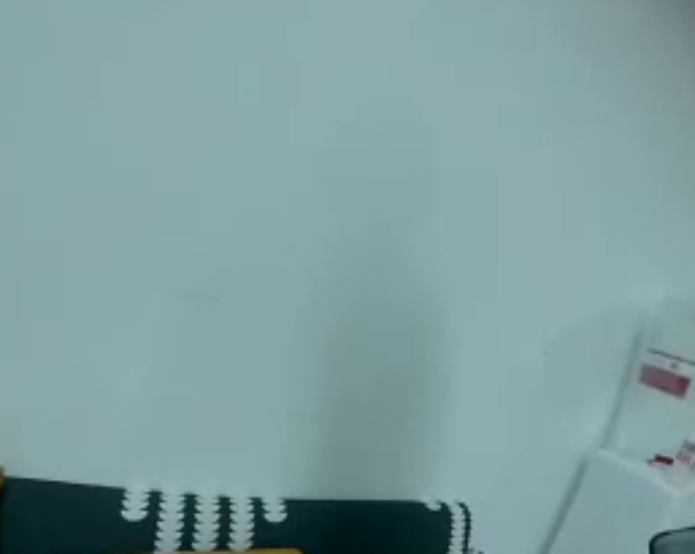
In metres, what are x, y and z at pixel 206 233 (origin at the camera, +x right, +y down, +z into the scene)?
(-0.224, -0.077, 0.654)

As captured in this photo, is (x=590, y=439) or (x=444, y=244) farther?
(x=590, y=439)

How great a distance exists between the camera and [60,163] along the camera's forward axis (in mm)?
559

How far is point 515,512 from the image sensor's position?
98.8 centimetres

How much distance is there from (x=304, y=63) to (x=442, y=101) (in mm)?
282

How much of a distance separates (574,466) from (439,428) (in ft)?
1.895

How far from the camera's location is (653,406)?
40.31 inches

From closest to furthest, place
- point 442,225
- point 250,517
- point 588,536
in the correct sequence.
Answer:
point 250,517
point 442,225
point 588,536

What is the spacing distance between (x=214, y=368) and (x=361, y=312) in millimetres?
287

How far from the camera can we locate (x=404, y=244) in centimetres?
80.5

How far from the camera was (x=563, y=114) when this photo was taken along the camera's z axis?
0.990 meters

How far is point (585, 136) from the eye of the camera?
1.027m

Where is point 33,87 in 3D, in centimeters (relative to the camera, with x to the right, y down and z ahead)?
(-46.6, -33.1, 54.0)

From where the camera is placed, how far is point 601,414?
3.659 feet

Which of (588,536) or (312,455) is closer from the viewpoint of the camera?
(312,455)

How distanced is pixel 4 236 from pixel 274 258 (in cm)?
44.0

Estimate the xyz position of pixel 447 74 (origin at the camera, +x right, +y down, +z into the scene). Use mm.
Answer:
(205, -416, 846)

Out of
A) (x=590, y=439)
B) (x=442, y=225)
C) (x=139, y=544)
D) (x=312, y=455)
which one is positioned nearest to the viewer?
(x=139, y=544)

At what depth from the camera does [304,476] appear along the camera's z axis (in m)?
0.727

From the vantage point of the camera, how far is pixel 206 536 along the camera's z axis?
579mm

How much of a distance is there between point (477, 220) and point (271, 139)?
44.3 centimetres

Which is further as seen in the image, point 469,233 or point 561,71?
point 561,71

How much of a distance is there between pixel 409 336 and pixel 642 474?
78.7 centimetres
